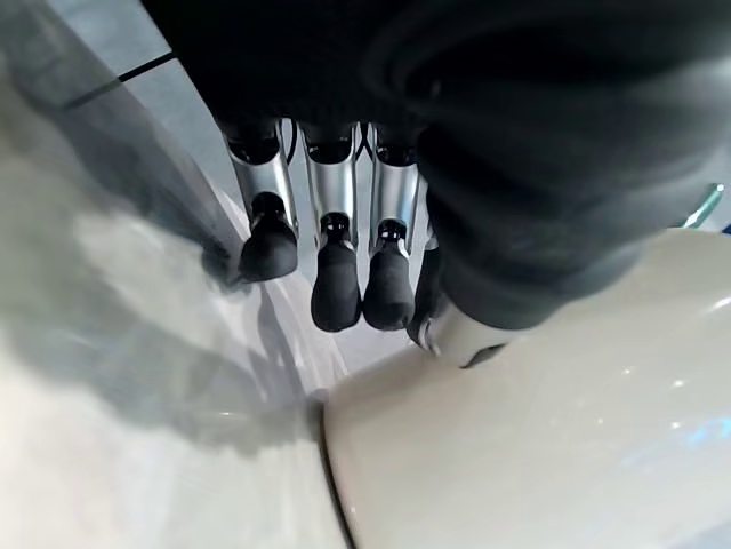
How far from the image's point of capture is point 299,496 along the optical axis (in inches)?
4.71

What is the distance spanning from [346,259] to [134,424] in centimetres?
9.2

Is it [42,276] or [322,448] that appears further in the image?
[322,448]

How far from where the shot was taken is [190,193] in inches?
4.87

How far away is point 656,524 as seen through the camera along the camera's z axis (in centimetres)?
13.3

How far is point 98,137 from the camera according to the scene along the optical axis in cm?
9.2

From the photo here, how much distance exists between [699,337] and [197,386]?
170 millimetres

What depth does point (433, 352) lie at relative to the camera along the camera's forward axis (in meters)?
0.12

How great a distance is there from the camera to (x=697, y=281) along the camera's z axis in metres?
0.13

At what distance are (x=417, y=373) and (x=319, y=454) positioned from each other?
0.05m

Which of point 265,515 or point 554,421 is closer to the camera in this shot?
point 265,515

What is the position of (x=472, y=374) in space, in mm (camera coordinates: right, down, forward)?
(41, 32, 149)

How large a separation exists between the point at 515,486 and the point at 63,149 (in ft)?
0.57

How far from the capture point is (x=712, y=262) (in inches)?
5.25

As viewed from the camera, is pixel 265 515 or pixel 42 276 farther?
pixel 265 515

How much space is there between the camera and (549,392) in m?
0.14

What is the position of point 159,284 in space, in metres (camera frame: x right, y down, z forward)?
(-0.057, -0.004, 0.096)

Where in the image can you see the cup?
(547,458)
